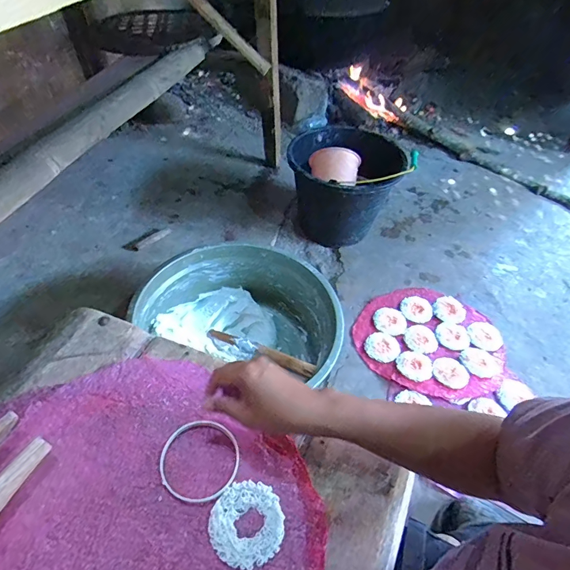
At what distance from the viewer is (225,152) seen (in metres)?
1.514

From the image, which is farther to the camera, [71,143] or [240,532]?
[71,143]

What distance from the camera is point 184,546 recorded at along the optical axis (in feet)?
1.375

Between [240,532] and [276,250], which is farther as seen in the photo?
[276,250]

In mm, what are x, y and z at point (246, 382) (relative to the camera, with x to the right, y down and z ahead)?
(-41, 101, 421)

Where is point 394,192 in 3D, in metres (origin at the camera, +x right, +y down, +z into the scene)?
(0.382, -0.324, 1.410)

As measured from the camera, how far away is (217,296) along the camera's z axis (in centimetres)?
98.6

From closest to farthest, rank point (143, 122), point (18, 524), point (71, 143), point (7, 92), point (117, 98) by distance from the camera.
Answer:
point (18, 524), point (71, 143), point (117, 98), point (7, 92), point (143, 122)

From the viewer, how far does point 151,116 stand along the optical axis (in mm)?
1594

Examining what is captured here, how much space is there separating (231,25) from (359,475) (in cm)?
117.4

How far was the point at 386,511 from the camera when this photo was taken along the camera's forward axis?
0.461 m

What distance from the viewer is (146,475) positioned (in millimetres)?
456

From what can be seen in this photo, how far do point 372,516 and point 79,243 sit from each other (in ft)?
3.457

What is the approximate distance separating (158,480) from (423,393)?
2.066ft

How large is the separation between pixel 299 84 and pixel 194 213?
721 mm

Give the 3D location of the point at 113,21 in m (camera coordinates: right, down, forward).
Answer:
(-0.549, -0.846, 1.290)

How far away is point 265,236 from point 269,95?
0.428 meters

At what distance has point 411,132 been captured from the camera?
1.623m

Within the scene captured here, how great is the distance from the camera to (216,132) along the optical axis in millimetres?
1589

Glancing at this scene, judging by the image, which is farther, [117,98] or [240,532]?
[117,98]

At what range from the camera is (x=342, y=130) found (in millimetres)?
1196

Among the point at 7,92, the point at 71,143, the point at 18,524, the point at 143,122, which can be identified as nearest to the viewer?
the point at 18,524

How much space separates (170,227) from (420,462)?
3.367 ft
